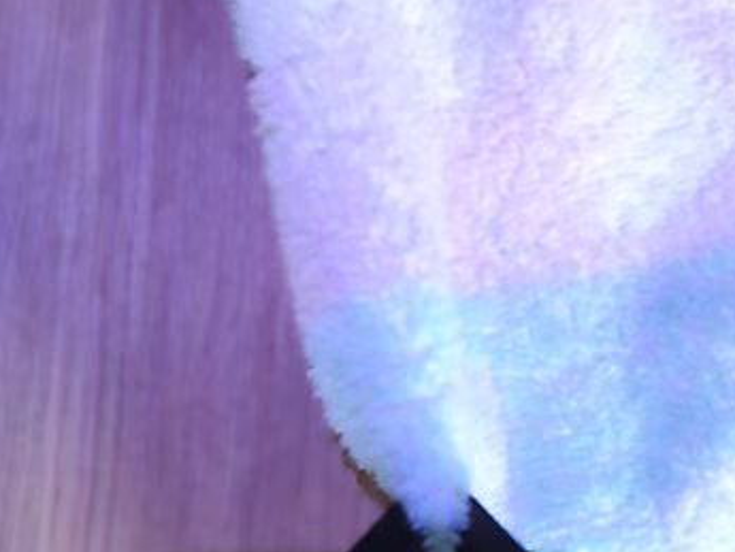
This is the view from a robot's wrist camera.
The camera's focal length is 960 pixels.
Operator: What is the distance between the camera and the surface at (37, 165) in meters?
Robot: 0.160 meters
Operator: camera to the surface at (505, 489) distance pls
In meters, please.
Robot: 0.150 meters
Operator: distance camera the surface at (612, 305)
In meters, please.
Robot: 0.160 meters
Operator: What is the depth value of the surface at (646, 222) in meters?
Robot: 0.164 meters
